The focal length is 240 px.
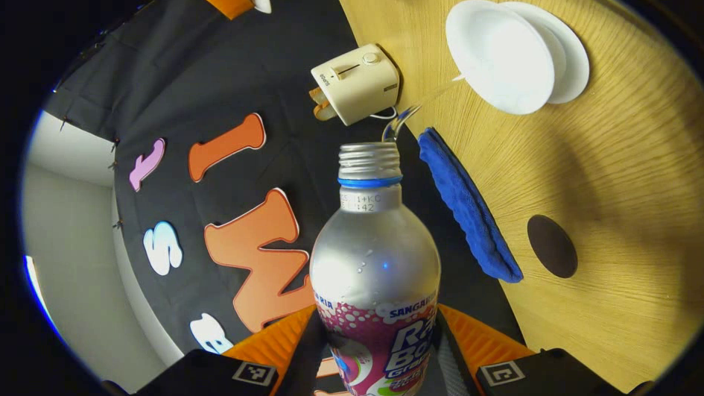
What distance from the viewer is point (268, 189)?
1.955 feet

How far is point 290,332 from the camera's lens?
9.7 centimetres

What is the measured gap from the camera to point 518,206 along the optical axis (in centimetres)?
26.3

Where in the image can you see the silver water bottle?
[375, 268]

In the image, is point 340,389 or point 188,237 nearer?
point 340,389

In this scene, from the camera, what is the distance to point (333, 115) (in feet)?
1.821

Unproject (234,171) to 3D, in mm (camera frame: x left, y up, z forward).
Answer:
(337, 88, 620)

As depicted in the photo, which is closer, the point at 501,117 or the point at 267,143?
the point at 501,117

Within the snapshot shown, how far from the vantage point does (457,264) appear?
0.485 m

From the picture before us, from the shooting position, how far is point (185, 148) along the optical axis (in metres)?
0.645

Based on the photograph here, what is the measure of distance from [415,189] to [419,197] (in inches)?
0.97

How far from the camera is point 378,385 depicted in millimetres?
95

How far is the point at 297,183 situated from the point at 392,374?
1.777 ft

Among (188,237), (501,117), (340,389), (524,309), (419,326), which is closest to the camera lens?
(419,326)

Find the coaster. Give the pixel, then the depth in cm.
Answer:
(552, 246), 21.0 cm

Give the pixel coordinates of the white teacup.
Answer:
(498,55)

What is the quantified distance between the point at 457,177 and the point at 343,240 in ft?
1.153

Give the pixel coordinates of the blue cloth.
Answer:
[468,215]

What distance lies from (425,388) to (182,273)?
85.1 centimetres

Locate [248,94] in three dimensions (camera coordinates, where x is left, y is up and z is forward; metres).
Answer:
(0.300, 0.336, 0.576)

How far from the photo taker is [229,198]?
2.024 ft
